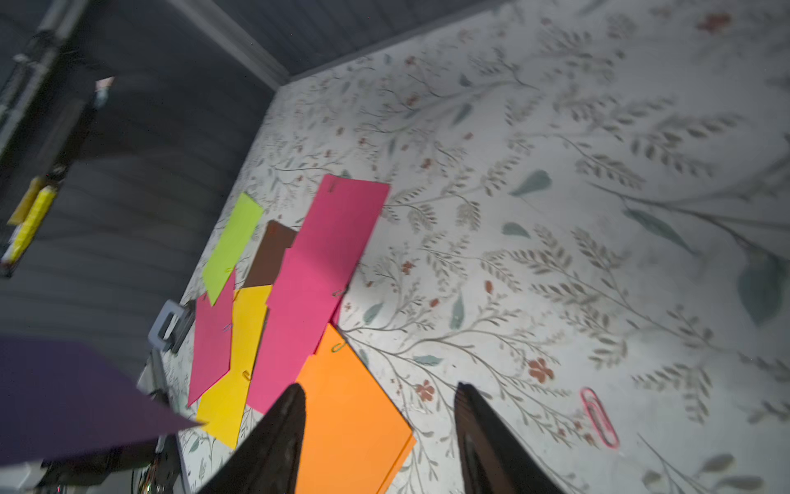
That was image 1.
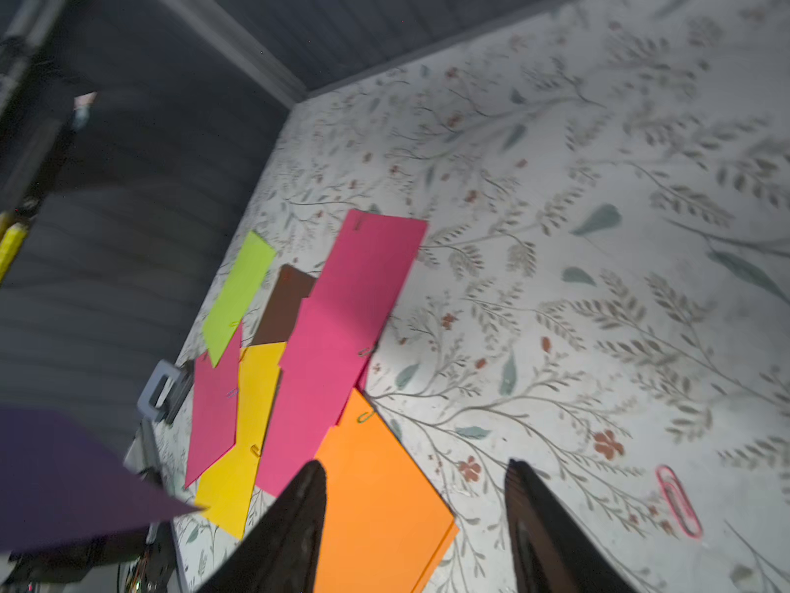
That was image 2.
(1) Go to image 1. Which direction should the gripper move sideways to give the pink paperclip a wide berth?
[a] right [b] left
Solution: [b]
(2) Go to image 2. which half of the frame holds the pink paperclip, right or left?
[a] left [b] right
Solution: [b]
